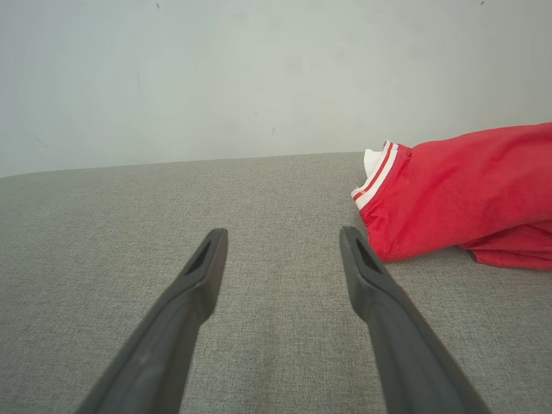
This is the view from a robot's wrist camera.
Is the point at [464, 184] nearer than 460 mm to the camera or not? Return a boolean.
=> True
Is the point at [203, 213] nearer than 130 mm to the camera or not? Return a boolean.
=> False
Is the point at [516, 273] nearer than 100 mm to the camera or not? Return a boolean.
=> False
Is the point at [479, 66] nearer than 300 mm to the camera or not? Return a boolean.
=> False
